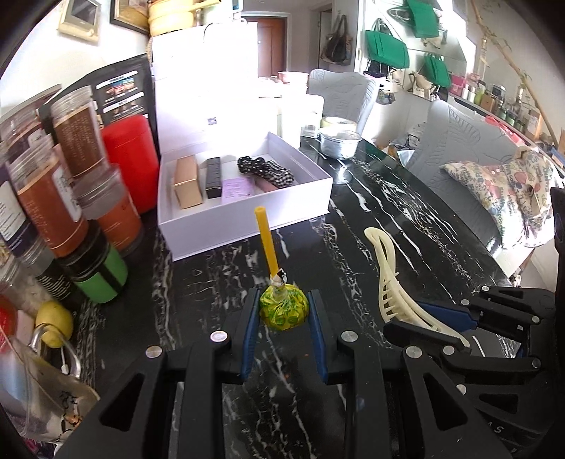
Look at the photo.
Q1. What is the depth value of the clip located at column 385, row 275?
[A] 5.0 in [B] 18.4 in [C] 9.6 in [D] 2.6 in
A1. A

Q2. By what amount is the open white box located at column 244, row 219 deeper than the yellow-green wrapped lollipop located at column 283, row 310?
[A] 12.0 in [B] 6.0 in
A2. B

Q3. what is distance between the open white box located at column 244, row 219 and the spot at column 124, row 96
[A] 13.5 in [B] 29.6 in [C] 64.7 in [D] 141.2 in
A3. A

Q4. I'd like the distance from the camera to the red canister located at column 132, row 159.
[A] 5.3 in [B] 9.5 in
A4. B

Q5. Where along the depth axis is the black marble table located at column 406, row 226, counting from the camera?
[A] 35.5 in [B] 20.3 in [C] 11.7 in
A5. C

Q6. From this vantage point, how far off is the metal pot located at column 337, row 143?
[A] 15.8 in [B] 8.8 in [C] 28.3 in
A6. A

